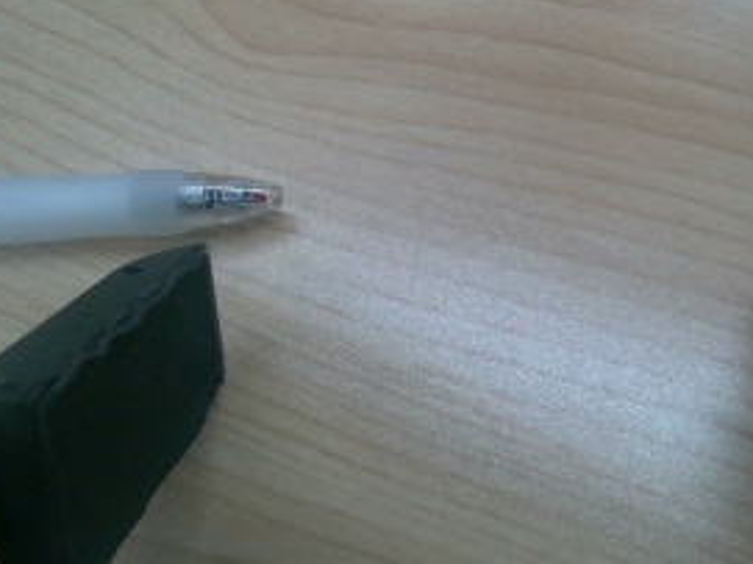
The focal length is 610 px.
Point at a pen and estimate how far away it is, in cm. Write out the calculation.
Location: (4, 209)
Edges: (75, 177), (78, 238)
Span in pixels = sqrt((78 - 75)**2 + (238 - 177)**2) = 61 px
True span ~ 1.0 cm
Distance = focal length * true span / span in pixels = 610 * 1.0 / 61 = 10.0 cm
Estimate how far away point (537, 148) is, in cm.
11.6
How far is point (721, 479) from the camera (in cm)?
9.0
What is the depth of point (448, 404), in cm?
9.5
